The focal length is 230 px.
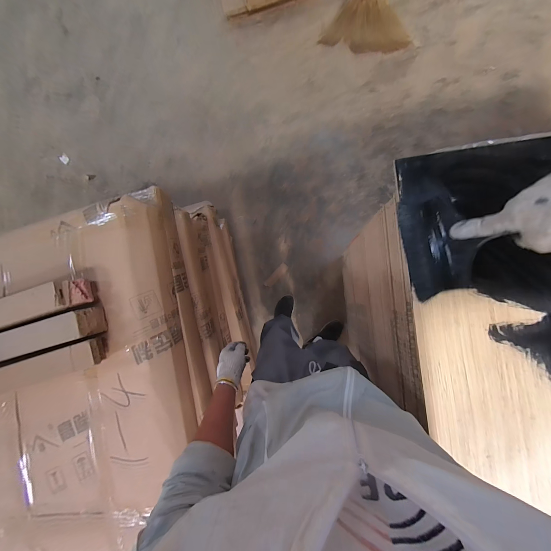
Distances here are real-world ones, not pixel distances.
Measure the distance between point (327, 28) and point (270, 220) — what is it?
1.139 meters

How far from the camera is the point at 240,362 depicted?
60.4cm

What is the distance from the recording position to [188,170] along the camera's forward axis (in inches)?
57.75

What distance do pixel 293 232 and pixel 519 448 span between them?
1.148m

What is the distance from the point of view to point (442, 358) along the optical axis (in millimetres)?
419

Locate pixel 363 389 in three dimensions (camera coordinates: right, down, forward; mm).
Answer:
(156, 203, 416)

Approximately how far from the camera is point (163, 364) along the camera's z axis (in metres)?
0.555

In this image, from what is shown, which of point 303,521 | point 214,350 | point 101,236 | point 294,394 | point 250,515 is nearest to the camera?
point 303,521

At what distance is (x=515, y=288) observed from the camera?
0.407 meters

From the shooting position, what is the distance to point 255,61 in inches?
55.05

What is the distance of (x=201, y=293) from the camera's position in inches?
29.86

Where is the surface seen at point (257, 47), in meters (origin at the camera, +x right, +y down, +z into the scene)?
(-0.107, -1.357, 1.394)

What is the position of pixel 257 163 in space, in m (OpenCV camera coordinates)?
(-0.105, -0.663, 1.392)

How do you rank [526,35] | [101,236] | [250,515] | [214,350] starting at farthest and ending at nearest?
[526,35] > [214,350] > [101,236] > [250,515]

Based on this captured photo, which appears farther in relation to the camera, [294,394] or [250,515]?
[294,394]

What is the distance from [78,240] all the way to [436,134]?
1686 mm

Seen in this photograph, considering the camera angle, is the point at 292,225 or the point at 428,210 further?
the point at 292,225

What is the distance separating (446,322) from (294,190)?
110.4 centimetres

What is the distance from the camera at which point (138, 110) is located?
1.493 meters

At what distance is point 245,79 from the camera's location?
139.6 centimetres

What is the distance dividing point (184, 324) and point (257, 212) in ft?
2.904

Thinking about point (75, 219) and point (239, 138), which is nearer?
point (75, 219)

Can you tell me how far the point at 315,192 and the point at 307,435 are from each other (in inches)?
47.98
